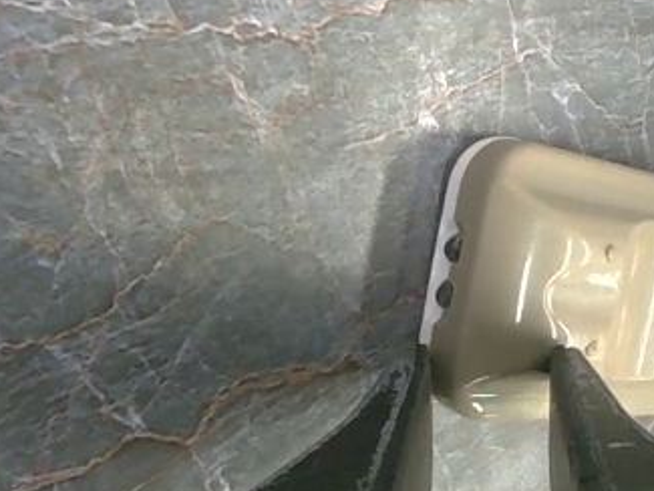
From where the picture was taken, the spot at (459, 103) is about 15.1 cm away.
The spot at (494, 105) appears at a camera distance of 15.5 cm.
Looking through the camera, the spot at (270, 455) is about 14.5 cm away.
The camera depth at the spot at (182, 411) is 13.6 cm.
The spot at (125, 196) sits 12.6 cm from the camera.
